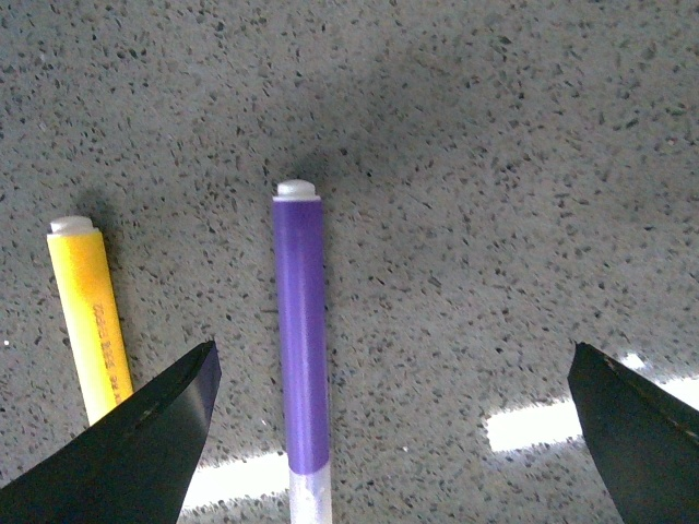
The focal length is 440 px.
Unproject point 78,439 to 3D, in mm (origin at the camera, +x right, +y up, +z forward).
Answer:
(-42, -27, 67)

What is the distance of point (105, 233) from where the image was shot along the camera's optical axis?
0.150 metres

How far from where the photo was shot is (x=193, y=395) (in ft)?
0.284

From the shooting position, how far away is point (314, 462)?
14.6 cm

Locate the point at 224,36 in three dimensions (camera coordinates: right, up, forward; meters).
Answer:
(-0.040, 0.074, 0.138)

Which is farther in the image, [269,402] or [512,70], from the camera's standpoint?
[269,402]

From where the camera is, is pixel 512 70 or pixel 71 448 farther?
pixel 512 70

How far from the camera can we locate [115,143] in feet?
0.478

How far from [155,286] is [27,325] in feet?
0.174

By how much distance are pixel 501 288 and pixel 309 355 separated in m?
0.066

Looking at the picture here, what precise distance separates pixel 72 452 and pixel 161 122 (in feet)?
0.365

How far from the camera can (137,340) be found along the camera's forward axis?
0.157 m

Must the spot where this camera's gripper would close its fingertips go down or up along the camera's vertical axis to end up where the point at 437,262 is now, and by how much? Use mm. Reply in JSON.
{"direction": "up", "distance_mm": 23}

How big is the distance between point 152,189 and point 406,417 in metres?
0.118

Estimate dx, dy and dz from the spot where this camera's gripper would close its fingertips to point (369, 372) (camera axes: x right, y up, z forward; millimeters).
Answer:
(-2, -15, 50)

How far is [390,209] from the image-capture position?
14.2 cm

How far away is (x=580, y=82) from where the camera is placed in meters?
0.132

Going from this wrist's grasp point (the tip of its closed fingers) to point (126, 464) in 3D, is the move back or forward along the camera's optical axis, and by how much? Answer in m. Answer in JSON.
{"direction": "back", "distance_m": 0.036}

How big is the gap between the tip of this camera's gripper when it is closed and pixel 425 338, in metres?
0.049

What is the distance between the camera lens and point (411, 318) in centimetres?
14.7

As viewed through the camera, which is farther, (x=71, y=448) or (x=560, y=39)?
(x=560, y=39)

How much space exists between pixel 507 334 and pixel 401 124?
0.253ft

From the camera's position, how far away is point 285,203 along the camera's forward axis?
0.130 metres

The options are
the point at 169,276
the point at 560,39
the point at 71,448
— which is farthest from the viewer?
the point at 169,276

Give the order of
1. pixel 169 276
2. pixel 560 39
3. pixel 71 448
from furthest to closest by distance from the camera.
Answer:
1. pixel 169 276
2. pixel 560 39
3. pixel 71 448

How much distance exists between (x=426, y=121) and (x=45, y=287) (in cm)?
14.6

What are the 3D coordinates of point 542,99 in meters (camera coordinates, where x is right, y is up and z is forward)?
(0.059, 0.052, 0.133)
